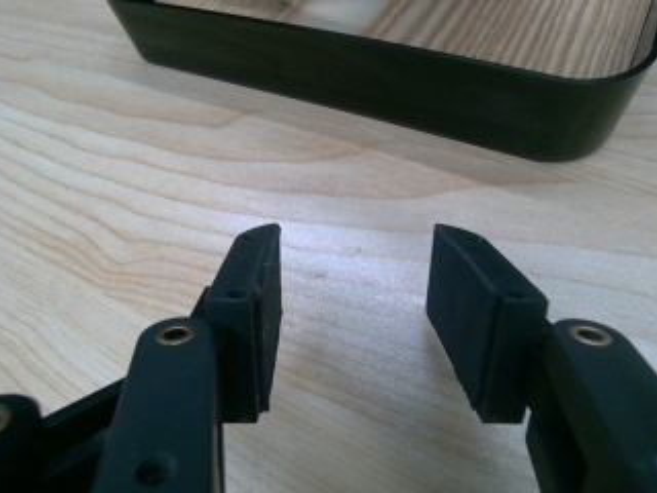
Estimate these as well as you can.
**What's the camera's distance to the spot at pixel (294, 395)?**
Relative to the camera, the spot at pixel (294, 395) sits at a depth of 4.4 in.

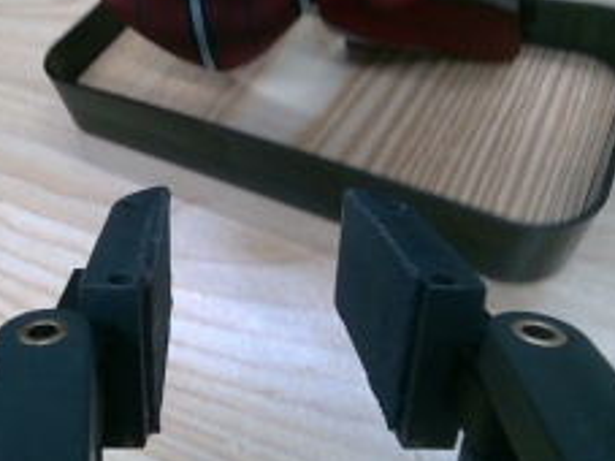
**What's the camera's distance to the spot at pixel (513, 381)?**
Relative to the camera, the spot at pixel (513, 381) sits at a depth of 2.6 in.

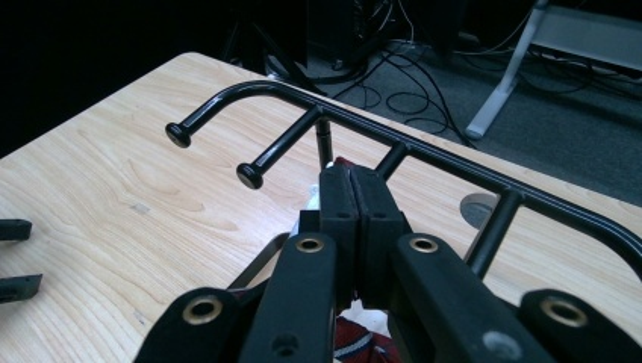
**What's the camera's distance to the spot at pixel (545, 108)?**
Relative to the camera, the spot at pixel (545, 108) sits at a depth of 54.6 in.

